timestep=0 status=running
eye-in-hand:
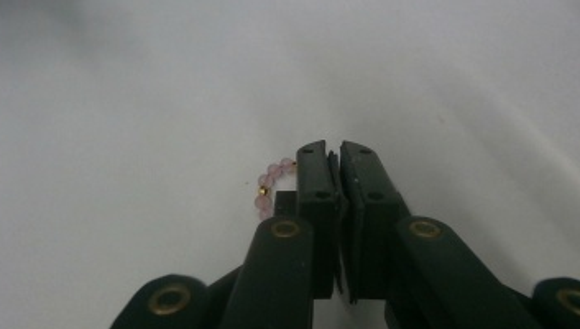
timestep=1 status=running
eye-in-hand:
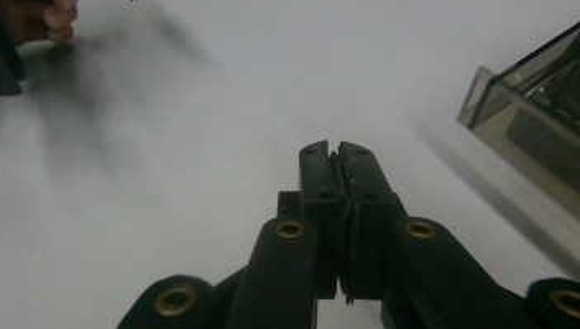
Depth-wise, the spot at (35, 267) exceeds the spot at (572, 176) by 85 millimeters.
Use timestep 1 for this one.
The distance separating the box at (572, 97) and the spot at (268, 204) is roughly 170 millimeters.
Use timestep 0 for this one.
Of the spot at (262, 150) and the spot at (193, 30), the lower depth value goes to the spot at (262, 150).
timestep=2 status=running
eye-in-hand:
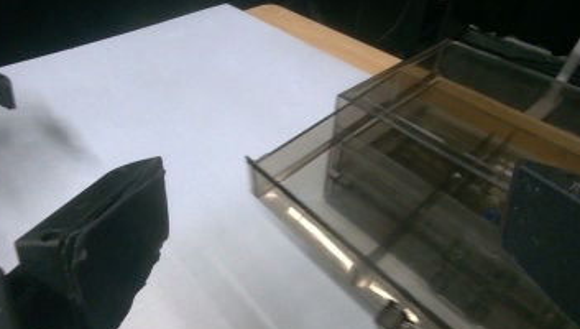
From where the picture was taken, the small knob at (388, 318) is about 144 millimeters away.
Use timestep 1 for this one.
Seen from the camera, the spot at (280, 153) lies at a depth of 228 millimeters.
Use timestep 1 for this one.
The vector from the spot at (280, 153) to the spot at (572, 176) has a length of 151 millimeters.
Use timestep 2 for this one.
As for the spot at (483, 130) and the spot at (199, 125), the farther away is the spot at (199, 125).
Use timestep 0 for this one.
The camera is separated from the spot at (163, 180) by 120 millimeters.
